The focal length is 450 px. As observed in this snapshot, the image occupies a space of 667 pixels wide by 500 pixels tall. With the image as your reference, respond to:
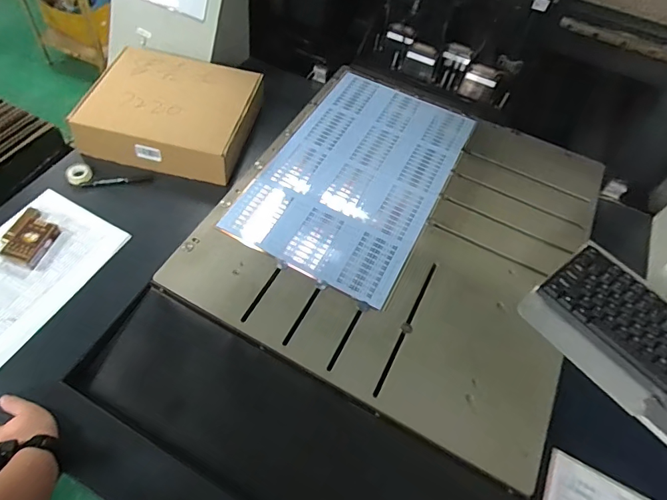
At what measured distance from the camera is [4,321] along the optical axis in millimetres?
663

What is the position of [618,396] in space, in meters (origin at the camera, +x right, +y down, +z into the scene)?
(0.373, 0.194, 0.628)

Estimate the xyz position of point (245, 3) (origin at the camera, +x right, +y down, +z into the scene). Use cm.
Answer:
(-20.4, -56.4, 100.5)

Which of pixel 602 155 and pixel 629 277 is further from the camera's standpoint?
pixel 602 155

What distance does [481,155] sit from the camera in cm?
101.5

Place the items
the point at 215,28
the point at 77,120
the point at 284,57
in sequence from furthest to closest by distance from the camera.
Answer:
the point at 284,57, the point at 215,28, the point at 77,120

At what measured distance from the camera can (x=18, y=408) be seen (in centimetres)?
58.0

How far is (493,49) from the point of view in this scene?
41.09 inches

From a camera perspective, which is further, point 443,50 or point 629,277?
point 443,50

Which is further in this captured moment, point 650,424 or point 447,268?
point 447,268

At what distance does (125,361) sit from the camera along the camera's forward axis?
69.1 cm

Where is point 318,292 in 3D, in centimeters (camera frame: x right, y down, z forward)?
(-2.8, 7.2, 76.2)

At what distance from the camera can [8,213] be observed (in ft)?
2.561

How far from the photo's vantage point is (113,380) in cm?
67.8

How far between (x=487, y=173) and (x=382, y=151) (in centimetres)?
22.5

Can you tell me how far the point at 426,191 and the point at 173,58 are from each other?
61.8cm

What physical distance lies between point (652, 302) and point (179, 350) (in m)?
0.712

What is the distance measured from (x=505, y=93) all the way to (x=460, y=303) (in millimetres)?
547

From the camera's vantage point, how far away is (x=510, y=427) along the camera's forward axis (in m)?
0.672

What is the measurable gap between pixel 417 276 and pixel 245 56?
2.360 feet

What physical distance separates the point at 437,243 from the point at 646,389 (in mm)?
372

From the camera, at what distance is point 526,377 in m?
0.718

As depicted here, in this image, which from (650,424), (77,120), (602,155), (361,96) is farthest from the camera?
(602,155)
